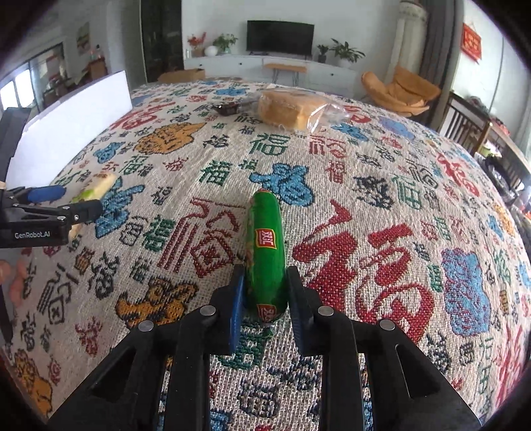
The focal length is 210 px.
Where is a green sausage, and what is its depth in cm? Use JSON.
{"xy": [266, 286], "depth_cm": 9.8}
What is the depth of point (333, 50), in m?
1.81
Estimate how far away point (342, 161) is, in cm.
20.6
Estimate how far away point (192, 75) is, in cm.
205.5
